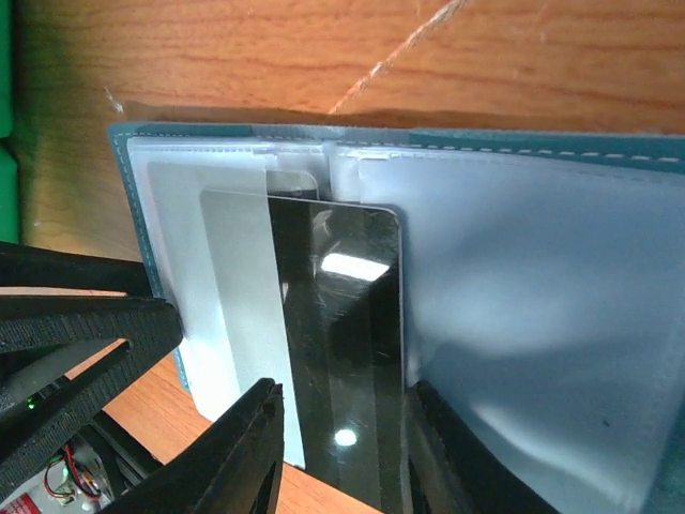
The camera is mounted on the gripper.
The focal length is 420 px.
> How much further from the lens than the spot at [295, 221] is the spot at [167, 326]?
About 3.7cm.
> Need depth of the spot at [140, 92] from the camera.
About 12.5cm.
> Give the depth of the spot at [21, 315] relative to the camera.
About 10.3cm.
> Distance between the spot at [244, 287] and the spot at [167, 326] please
About 3.6cm.
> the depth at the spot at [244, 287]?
About 10.8cm.
